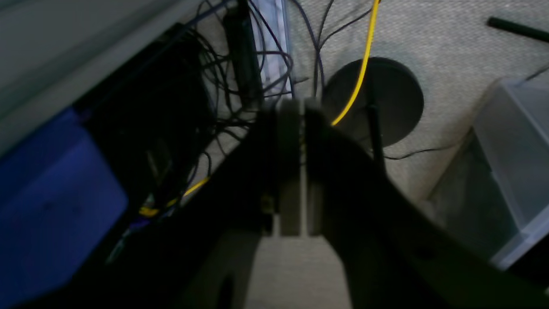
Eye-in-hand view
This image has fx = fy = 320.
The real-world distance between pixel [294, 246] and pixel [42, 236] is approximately 44.2 inches.
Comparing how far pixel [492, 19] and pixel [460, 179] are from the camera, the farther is pixel [460, 179].
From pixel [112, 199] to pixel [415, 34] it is 24.9 inches.
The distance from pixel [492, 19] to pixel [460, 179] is 14.2 inches.
